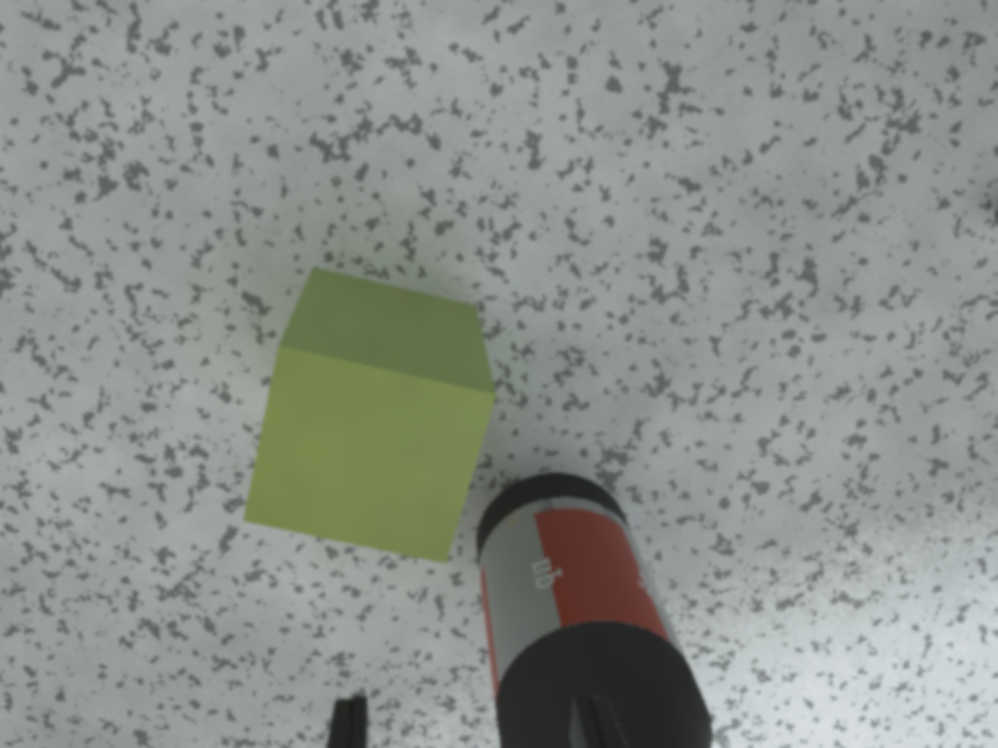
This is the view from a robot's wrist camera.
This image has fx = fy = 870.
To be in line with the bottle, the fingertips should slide 30mm to the right.
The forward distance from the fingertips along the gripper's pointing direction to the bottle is 60mm.
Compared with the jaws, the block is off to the left.
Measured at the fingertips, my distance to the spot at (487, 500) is 142mm.
